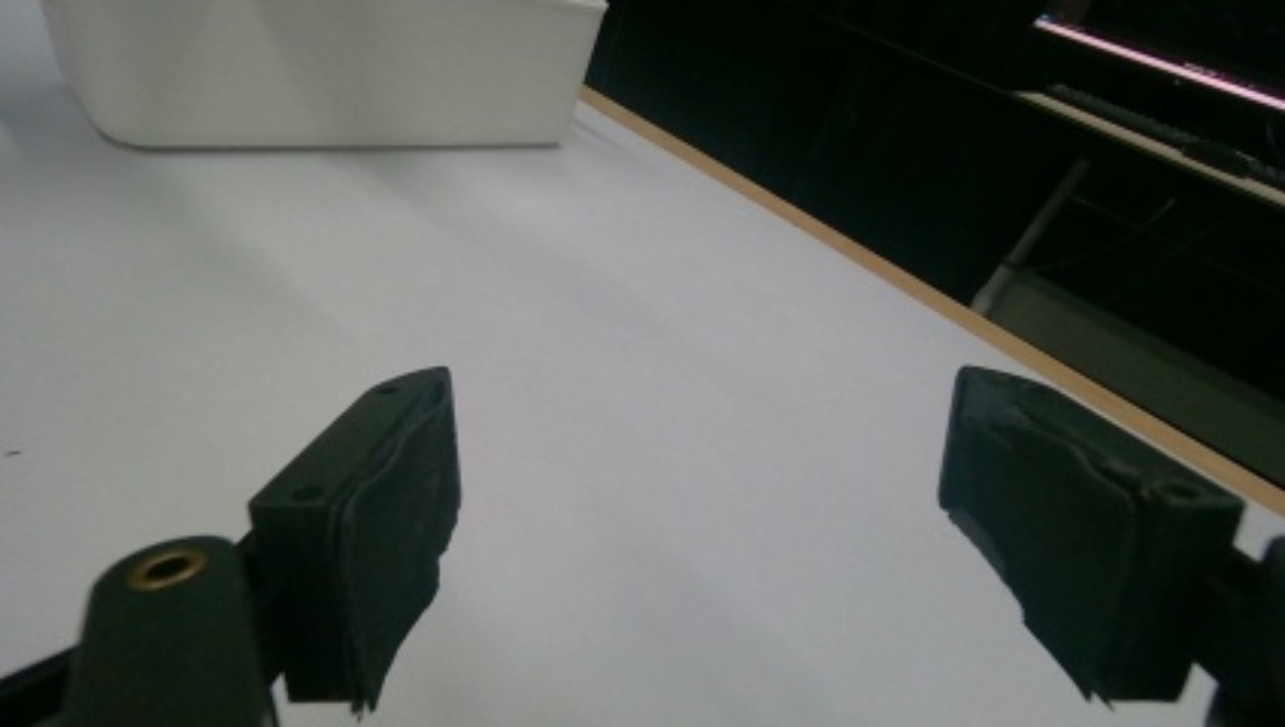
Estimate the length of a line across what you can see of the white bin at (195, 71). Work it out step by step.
True size ≈ 26.0 cm
Edges: (65, 72), (583, 72)
Size in the image = 583 - 65 = 518 px
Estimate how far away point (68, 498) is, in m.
0.162
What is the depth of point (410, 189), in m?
0.345
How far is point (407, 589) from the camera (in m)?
0.078
